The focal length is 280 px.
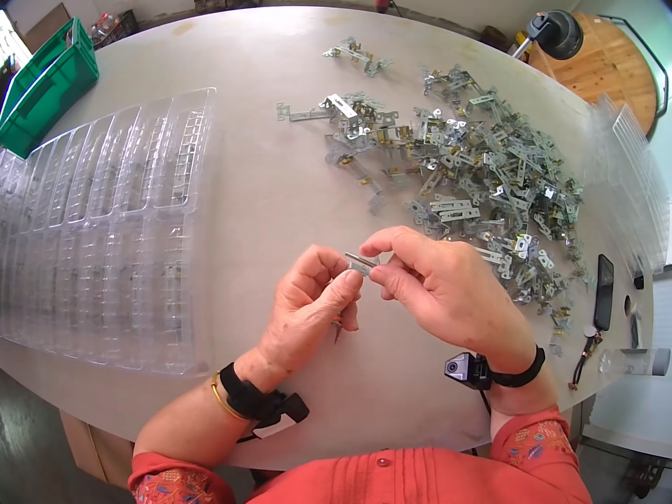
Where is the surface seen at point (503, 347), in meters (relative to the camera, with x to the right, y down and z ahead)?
(0.137, 0.076, 0.183)

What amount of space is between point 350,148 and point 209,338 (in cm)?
31.2

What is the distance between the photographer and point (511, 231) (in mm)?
356

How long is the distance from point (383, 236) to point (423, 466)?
0.763ft

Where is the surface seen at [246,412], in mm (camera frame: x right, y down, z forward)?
(-94, 167, 242)

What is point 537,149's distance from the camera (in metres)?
0.37

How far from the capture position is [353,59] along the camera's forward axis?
0.41 m

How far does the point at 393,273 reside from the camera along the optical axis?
0.758 ft

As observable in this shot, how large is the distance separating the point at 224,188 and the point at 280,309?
202mm

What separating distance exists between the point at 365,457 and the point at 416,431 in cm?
11.1

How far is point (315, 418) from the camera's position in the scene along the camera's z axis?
0.29 metres

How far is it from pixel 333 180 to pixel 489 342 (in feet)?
0.91

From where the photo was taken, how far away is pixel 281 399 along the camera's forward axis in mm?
269

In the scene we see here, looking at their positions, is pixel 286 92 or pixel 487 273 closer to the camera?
pixel 487 273

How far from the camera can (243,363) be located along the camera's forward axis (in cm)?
25.2

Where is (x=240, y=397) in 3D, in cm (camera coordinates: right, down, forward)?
(-9.7, 14.6, 23.7)

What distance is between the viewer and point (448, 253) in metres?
0.19

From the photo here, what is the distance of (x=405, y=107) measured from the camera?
407 millimetres

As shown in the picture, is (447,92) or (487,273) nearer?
(487,273)

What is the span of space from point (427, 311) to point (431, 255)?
43 mm
